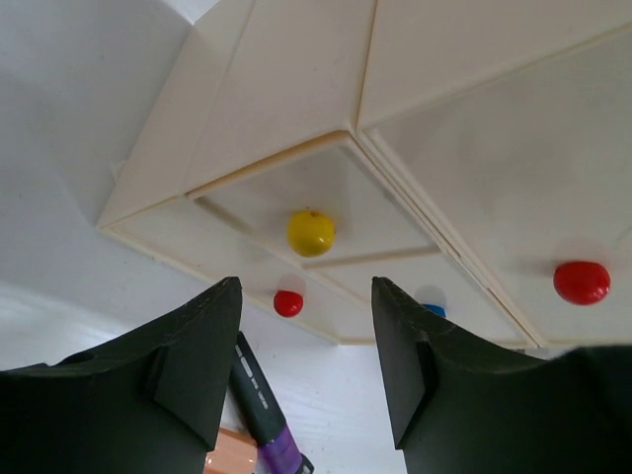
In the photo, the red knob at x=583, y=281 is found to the right of the gripper.
